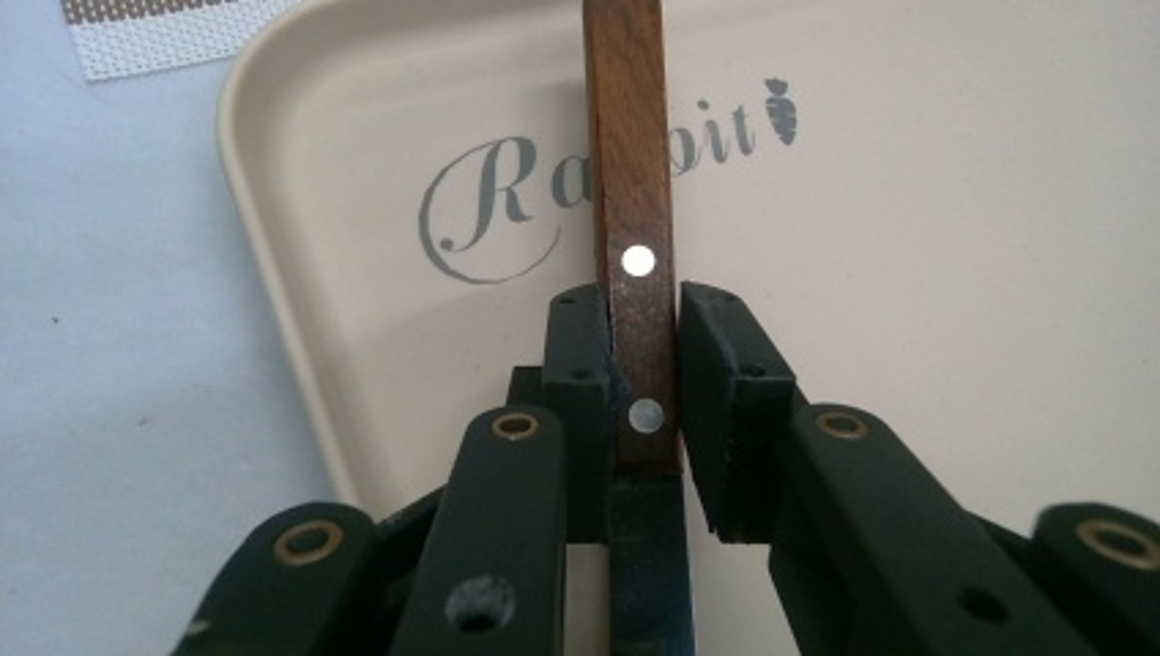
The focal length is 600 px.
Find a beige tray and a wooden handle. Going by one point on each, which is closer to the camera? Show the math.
Beige tray: pixel (931, 239), depth: about 14.9 cm
Wooden handle: pixel (647, 211), depth: about 9.7 cm
Depths: 9.7 < 14.9
Closer: wooden handle
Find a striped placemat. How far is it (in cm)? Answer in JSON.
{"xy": [138, 36], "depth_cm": 12.7}
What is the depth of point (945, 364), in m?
0.137
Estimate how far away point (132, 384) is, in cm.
10.4
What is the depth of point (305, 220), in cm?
11.7
